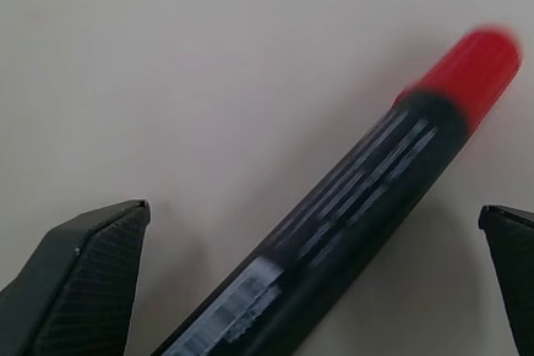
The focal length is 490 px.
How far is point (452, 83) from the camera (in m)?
0.105
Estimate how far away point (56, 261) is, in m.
0.067
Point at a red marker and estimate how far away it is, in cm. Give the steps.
Position in the image: (321, 263)
Edge pixels: (282, 220), (350, 286)
Apparent span = sqrt((350 - 282)^2 + (286 - 220)^2) = 95 px
Actual span: about 1.7 cm
Distance from the camera = focal length * actual span / apparent span = 490 * 1.7 / 95 = 8.8 cm
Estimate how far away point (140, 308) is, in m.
0.095
